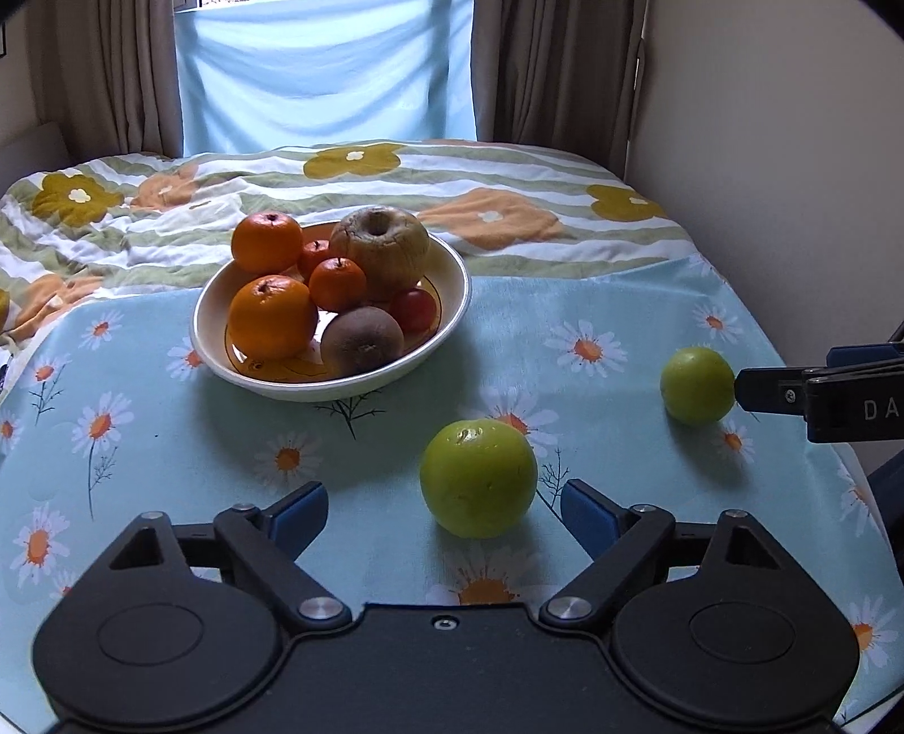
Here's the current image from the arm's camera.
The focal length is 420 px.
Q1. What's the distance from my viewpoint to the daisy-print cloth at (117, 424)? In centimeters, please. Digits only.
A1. 23.1

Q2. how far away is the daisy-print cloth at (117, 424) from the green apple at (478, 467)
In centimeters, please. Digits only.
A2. 25.1

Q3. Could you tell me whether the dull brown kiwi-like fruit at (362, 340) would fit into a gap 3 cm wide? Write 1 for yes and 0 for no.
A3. 0

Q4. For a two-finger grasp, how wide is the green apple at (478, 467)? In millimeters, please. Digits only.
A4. 53

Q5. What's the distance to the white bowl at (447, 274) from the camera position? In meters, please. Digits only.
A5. 0.303

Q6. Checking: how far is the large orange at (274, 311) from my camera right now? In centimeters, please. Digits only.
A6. 23.5

